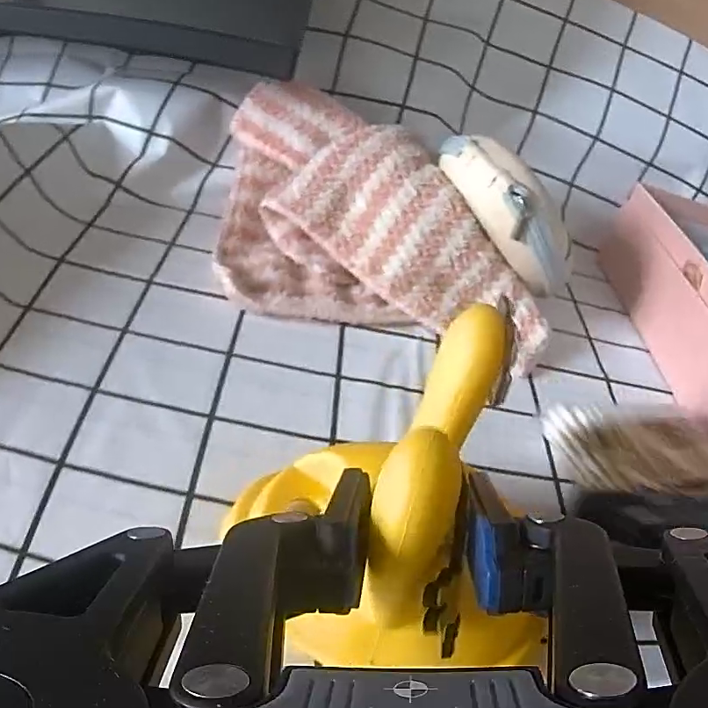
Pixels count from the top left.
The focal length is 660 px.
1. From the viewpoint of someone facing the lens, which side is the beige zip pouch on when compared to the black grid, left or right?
Left
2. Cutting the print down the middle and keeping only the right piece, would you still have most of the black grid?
No
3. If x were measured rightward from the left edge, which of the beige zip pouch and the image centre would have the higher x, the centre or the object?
The object
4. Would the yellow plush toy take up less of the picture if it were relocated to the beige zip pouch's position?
Yes
